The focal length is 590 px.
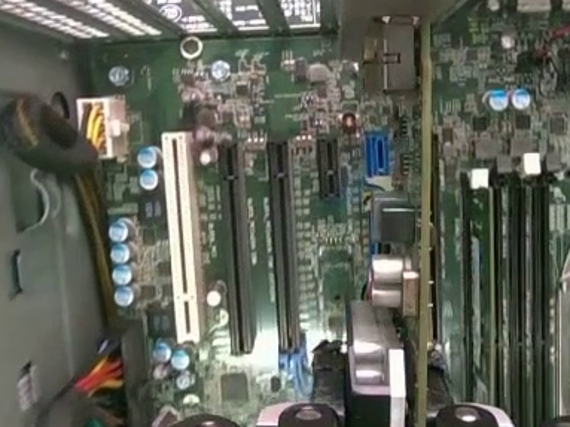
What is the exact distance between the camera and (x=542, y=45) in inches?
9.08

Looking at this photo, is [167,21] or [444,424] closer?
[444,424]

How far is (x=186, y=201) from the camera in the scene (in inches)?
9.43

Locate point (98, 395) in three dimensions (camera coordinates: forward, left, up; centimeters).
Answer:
(23.0, 6.9, -6.8)

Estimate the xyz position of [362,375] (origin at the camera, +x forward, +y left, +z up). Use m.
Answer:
(0.117, -0.016, -0.032)

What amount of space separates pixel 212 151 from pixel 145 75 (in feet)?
0.139

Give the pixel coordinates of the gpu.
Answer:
(423,274)

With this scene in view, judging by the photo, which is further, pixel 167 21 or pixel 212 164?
pixel 212 164

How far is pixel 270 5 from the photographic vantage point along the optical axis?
0.189m

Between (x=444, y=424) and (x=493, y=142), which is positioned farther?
(x=493, y=142)

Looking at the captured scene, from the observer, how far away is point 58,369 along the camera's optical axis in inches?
8.89

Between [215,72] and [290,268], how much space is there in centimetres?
8.8

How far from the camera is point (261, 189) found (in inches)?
9.79

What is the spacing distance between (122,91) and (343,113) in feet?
0.300

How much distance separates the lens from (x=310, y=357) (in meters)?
0.258

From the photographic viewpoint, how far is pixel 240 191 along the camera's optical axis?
0.246 meters

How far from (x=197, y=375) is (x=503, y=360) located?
13.4cm

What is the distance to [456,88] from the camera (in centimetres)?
23.7
